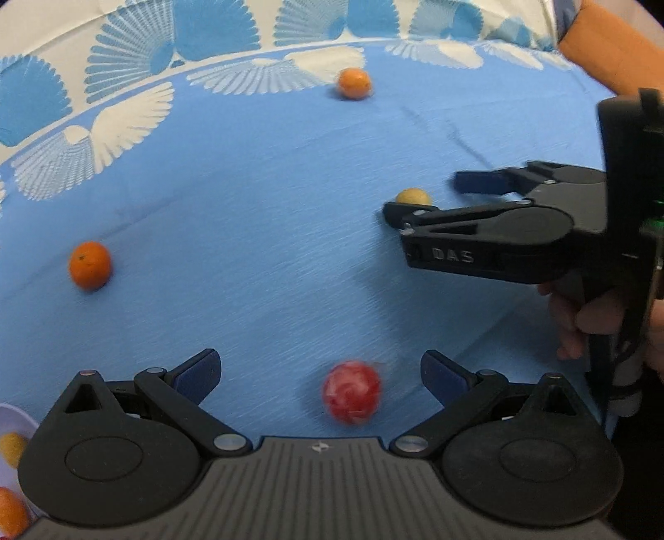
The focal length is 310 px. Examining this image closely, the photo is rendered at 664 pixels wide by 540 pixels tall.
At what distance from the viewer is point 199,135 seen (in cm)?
28.4

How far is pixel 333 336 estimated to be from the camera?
0.17 m

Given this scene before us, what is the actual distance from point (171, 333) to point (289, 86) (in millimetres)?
327

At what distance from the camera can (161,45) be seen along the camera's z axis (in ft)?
1.01

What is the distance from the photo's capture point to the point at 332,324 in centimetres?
17.6

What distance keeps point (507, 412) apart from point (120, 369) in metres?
0.20

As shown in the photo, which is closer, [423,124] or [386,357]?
[386,357]

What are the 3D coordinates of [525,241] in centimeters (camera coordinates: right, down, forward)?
(8.3, -1.5, 10.6)

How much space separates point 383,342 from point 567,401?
111 millimetres

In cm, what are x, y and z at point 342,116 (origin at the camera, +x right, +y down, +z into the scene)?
(2.0, -17.0, 29.5)

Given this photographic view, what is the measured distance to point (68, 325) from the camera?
17.4 centimetres

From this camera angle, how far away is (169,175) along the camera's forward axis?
253 millimetres

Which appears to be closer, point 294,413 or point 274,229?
point 294,413

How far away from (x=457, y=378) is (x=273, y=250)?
0.14 m

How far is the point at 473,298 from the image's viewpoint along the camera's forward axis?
0.596 ft

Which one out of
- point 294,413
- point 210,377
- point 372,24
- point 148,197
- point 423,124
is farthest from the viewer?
point 372,24

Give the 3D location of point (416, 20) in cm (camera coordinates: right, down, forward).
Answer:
(20.0, -55.1, 46.8)

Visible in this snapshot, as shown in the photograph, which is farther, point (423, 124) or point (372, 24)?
point (372, 24)

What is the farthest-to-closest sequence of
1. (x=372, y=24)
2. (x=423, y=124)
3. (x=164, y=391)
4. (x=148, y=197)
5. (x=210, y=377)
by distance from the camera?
1. (x=372, y=24)
2. (x=423, y=124)
3. (x=148, y=197)
4. (x=210, y=377)
5. (x=164, y=391)

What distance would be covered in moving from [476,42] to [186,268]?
2.677 ft

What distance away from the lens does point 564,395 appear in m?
0.07

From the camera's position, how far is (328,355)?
0.544 ft

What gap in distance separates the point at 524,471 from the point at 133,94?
0.52 meters
